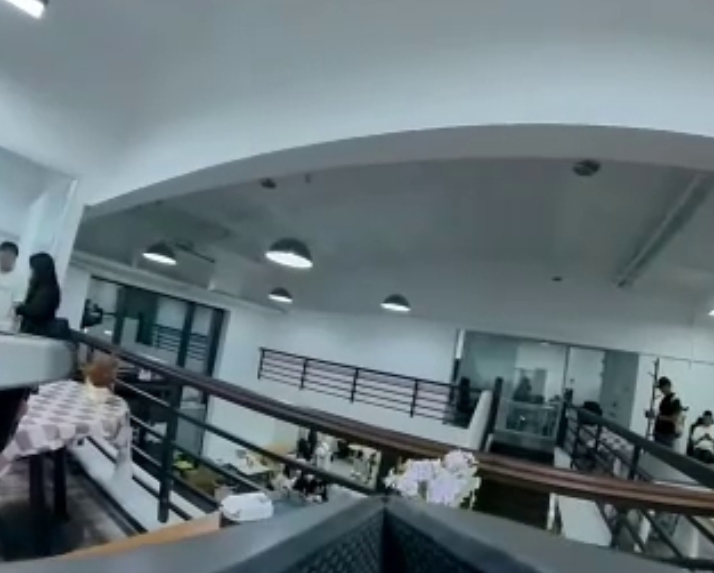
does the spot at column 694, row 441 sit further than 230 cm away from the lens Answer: yes
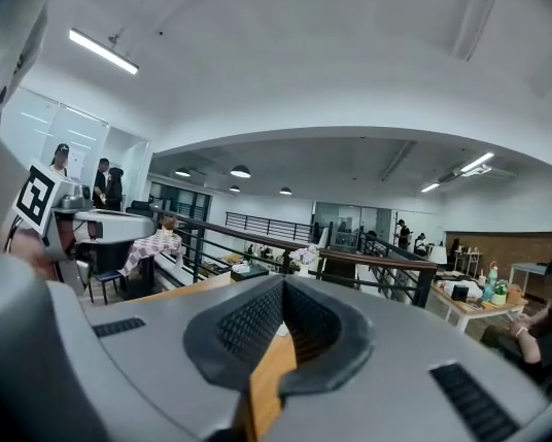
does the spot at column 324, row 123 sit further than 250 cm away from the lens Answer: no
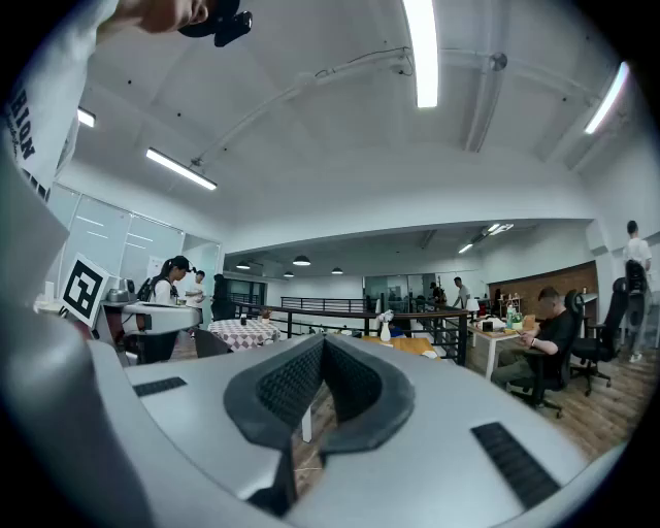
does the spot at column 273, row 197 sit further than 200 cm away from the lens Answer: yes
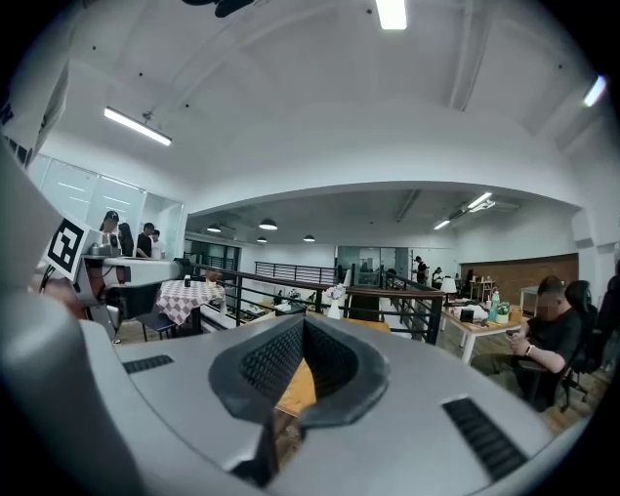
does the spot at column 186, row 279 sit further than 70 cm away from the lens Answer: yes
